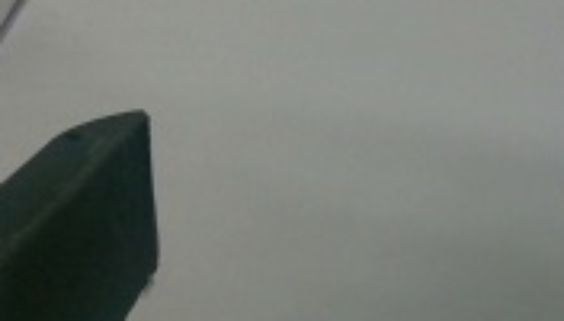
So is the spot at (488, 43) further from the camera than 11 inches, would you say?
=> nope
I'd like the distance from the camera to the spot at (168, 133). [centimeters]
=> Depth: 21.1 centimeters.
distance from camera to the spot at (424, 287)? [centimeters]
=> The depth is 17.1 centimeters.
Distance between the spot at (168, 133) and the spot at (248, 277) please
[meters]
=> It's about 0.053 meters.
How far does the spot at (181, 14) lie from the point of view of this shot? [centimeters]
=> Somewhere near 23.3 centimeters.
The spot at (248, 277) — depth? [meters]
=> I'd estimate 0.183 meters.
